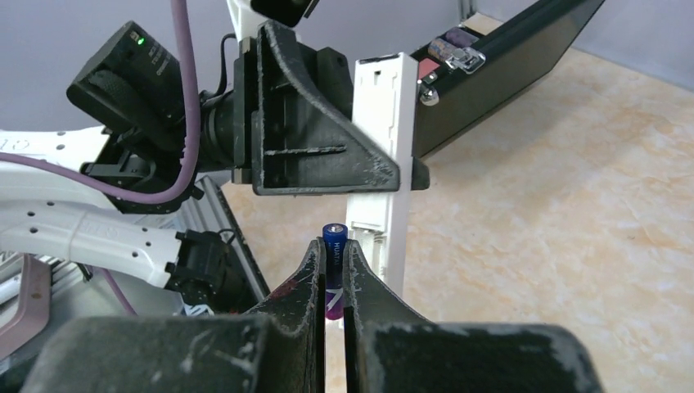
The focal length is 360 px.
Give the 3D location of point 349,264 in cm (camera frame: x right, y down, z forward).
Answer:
(0.1, 2.1, 11.3)

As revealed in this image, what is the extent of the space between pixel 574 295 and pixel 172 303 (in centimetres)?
61.3

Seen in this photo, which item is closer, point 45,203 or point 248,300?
point 45,203

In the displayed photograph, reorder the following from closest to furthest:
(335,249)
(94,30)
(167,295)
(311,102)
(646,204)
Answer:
(335,249)
(311,102)
(646,204)
(94,30)
(167,295)

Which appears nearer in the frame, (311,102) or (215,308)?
(311,102)

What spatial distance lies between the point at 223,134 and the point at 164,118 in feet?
0.148

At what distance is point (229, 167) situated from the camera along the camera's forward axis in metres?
0.265

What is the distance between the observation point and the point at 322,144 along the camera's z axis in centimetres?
19.5

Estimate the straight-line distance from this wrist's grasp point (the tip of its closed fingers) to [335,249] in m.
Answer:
0.014

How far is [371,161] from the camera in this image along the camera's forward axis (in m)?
0.178

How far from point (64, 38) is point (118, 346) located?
67.4cm

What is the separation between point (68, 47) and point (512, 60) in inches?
24.87

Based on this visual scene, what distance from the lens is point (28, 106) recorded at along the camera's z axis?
54.2 cm

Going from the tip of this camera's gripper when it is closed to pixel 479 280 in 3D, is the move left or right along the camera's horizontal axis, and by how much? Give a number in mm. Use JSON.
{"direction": "right", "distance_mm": 182}

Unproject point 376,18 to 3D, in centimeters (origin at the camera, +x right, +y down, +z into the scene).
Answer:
(6.2, -38.7, 75.5)

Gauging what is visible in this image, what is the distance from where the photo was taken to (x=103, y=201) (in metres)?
0.306

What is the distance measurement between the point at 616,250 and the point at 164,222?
2.540 feet

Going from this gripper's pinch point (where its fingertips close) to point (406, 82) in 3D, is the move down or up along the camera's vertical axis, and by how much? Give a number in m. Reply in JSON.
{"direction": "up", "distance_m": 0.080}

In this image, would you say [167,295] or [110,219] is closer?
[110,219]

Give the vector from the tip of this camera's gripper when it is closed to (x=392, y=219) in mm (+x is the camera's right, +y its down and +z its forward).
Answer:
(27, -10, 33)

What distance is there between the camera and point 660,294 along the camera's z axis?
0.403m

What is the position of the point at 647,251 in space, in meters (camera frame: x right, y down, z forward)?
(0.371, 0.065, 0.431)

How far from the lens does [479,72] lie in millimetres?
393

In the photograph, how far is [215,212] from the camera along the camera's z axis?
703mm

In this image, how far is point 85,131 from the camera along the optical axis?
12.20 inches

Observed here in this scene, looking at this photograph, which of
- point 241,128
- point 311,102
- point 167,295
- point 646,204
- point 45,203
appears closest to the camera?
point 311,102

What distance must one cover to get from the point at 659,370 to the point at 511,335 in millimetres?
483
